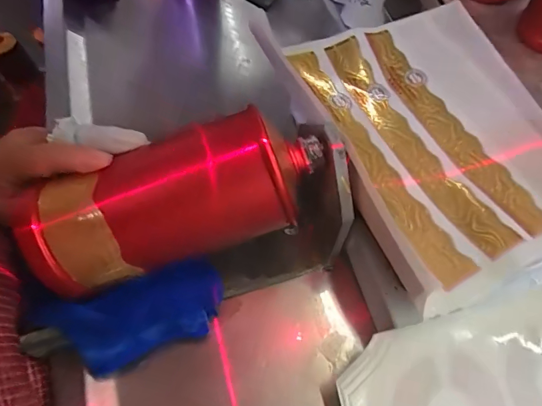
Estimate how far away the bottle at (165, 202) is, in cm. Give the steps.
Opposite edges: (19, 251), (322, 149)
Actual size ≈ 21.3 cm
Size in the image = √((322 − 19)² + (251 − 149)²) = 320 px
Focal length ≈ 380 px
Depth = focal length × actual size ÷ size in the image = 380 × 21.3 ÷ 320 = 25.3 cm
